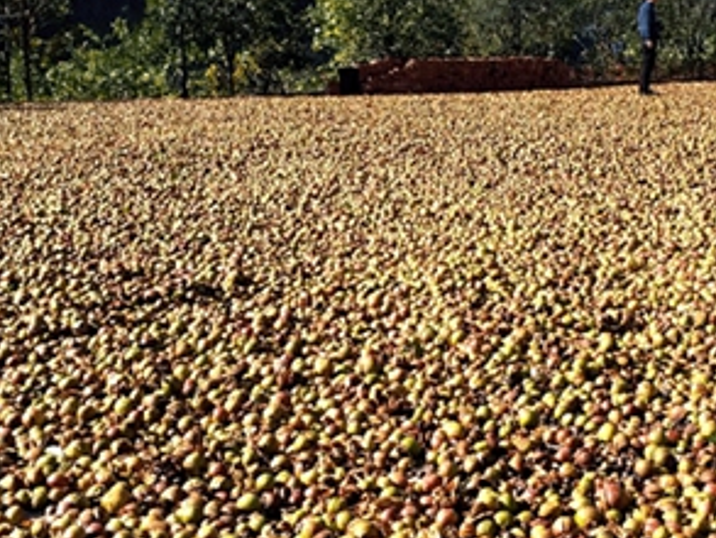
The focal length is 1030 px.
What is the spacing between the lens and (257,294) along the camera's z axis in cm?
667

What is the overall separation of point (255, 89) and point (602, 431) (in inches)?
1135

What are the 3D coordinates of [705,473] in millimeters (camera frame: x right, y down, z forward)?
(1323, 776, 3916)

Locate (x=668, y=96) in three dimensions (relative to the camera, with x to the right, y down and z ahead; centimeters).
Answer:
(553, -307, 1801)

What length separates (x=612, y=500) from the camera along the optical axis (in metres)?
3.75

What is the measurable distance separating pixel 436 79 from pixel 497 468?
1741cm

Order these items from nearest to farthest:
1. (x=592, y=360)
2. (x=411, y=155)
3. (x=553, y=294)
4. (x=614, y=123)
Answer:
(x=592, y=360) < (x=553, y=294) < (x=411, y=155) < (x=614, y=123)

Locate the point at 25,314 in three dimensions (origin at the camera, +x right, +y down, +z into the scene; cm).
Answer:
(-204, 27, 643)

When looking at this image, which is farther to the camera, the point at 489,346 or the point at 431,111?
the point at 431,111

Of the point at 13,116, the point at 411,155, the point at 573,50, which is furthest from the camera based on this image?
the point at 573,50

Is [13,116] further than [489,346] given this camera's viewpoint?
Yes

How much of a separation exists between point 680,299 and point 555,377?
4.82 ft

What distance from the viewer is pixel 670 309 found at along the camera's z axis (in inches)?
231

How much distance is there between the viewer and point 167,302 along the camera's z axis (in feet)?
21.7

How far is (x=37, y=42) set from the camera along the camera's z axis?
138 feet

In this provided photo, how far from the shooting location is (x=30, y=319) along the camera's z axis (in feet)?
20.7

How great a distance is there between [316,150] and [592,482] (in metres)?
9.17

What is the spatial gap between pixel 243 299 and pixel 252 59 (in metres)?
26.3

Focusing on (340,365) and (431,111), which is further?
(431,111)

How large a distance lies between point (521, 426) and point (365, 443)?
689 millimetres

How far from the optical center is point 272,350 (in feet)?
18.6

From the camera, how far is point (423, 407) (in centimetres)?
476

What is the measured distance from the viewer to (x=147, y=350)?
574 centimetres
